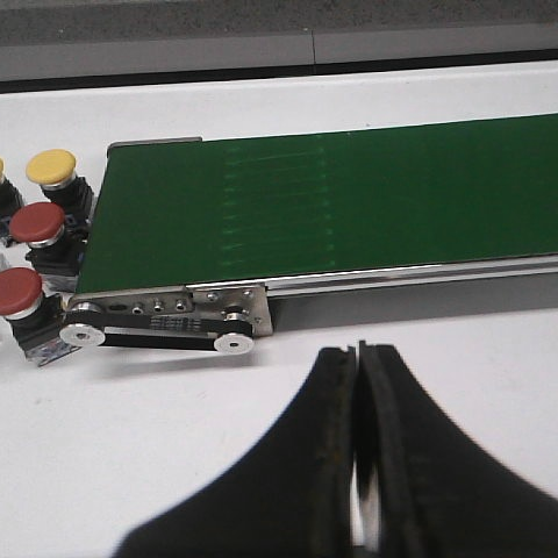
Q: What gripper opening do I need for the yellow cap at (52, 165)?
A: 3.6 centimeters
